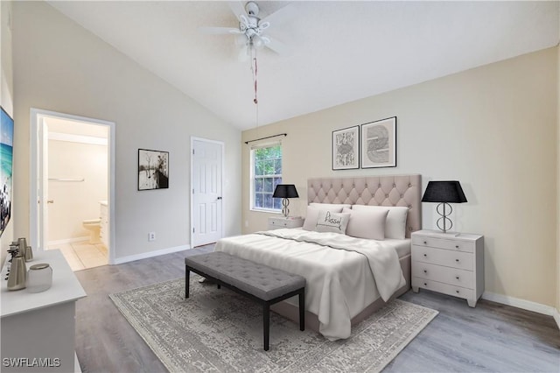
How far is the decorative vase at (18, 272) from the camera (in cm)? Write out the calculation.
Edges: (19, 255), (15, 290)
Actual size ≈ 21.3 cm
Size in the image = √((19 − 15)² + (290 − 255)²) = 35 px
Focal length ≈ 270 px
Distance from the camera = focal length × actual size ÷ size in the image = 270 × 21.3 ÷ 35 = 164.3 cm
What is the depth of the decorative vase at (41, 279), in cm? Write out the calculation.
Edges: (39, 263), (39, 292)
Actual size ≈ 17.2 cm
Size in the image = 292 − 263 = 29 px
Distance from the camera = focal length × actual size ÷ size in the image = 270 × 17.2 ÷ 29 = 160.1 cm
